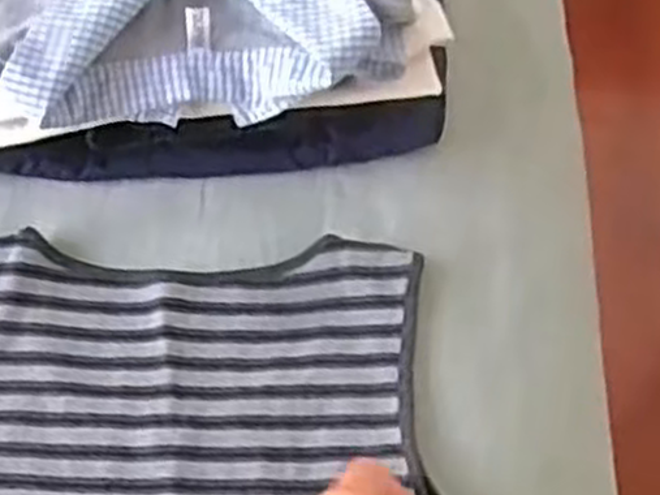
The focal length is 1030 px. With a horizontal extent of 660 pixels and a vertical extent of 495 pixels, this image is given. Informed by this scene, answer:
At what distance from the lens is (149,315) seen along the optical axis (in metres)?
0.591

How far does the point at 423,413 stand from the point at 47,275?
22.8 cm

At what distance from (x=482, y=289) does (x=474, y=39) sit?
17.8 cm

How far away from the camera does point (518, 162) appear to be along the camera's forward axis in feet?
2.141

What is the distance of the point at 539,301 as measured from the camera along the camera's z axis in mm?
627

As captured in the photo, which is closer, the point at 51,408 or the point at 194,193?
the point at 51,408

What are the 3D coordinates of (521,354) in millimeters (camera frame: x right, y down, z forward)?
(107, 60, 606)

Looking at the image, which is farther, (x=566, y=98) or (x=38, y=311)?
(x=566, y=98)

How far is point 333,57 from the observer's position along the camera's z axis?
569 millimetres

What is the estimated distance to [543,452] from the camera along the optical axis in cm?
57.1

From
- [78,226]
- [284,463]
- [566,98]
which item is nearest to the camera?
[284,463]

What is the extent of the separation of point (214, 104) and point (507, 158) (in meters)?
0.185

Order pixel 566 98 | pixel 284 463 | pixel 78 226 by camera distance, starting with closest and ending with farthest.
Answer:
1. pixel 284 463
2. pixel 78 226
3. pixel 566 98

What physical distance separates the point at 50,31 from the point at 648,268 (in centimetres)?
94.6

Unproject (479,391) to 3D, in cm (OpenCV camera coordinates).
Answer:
(8.1, 7.8, 58.4)

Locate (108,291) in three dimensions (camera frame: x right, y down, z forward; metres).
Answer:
(-0.130, 0.026, 0.597)

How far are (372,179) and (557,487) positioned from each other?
0.209 m

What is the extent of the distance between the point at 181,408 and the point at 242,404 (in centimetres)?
3.3

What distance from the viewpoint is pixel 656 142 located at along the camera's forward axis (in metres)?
1.400

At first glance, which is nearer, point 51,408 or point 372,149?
point 51,408

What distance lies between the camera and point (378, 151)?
0.655 metres

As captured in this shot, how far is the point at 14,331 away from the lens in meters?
0.583

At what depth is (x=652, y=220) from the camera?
135.0 cm
